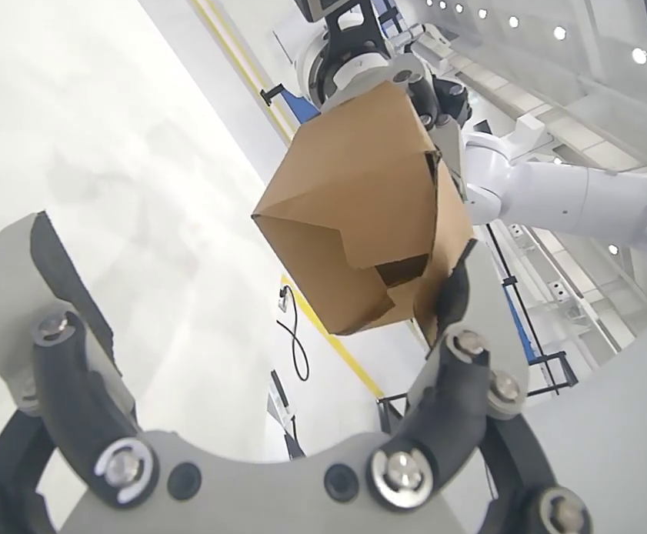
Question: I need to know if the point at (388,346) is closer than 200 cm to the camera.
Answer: No.

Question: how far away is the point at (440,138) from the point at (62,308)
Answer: 19 cm.

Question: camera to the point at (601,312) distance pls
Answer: 505 cm.

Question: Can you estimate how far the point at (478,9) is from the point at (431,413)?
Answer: 741 cm.

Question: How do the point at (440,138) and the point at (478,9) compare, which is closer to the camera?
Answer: The point at (440,138).

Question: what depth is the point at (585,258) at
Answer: 533 cm.

